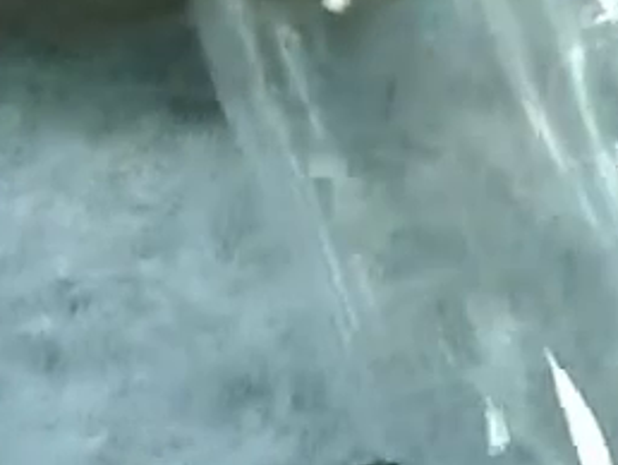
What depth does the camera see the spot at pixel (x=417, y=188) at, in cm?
roughly 16.5 cm
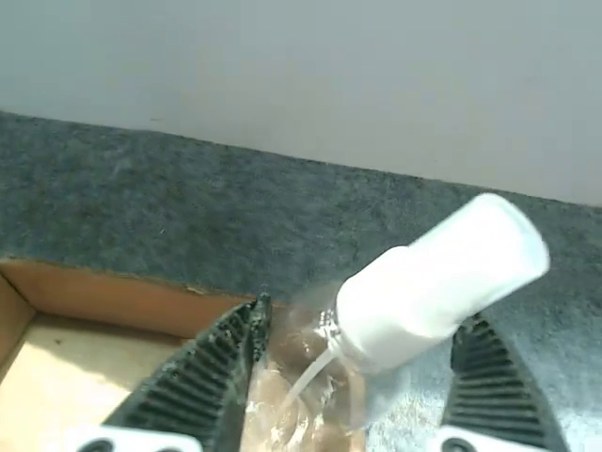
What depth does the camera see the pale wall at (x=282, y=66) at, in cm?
roughly 23.3 cm
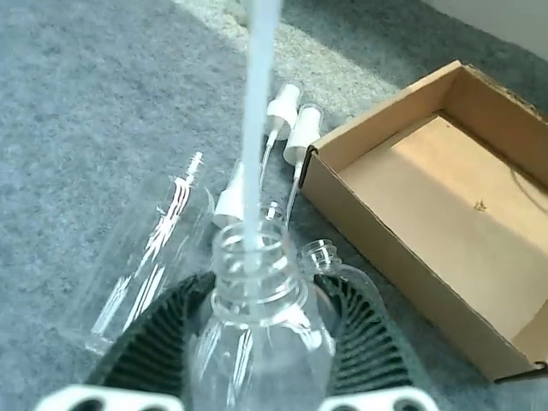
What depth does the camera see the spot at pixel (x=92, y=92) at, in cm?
roughly 26.9 cm
